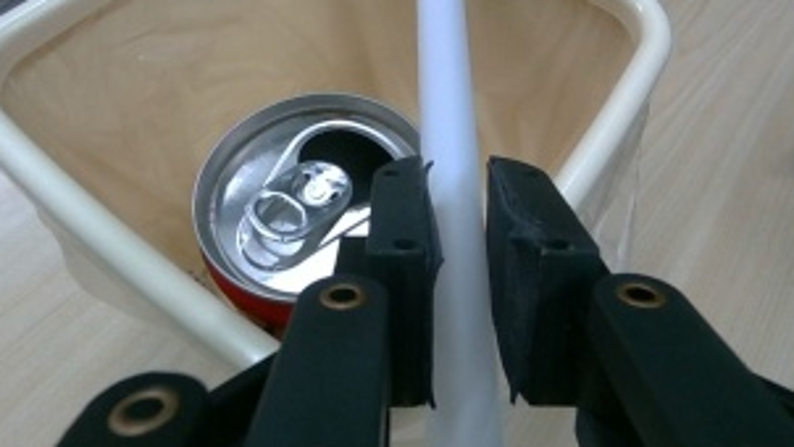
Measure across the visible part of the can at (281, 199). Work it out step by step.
Real size ≈ 5.4 cm
Endpoints: (213, 279), (367, 99)
Size in the image = sqrt((367 - 213)^2 + (279 - 99)^2) = 237 px
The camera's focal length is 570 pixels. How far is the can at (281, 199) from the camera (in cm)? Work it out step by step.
Distance from the camera = focal length * real size / size in the image = 570 * 5.4 / 237 = 13.0 cm
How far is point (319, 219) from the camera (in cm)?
12.3
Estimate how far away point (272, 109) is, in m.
0.139
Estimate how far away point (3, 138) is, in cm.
13.4
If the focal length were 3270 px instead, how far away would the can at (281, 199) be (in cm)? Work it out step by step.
Distance from the camera = focal length * real size / size in the image = 3270 * 5.4 / 237 = 74.5 cm
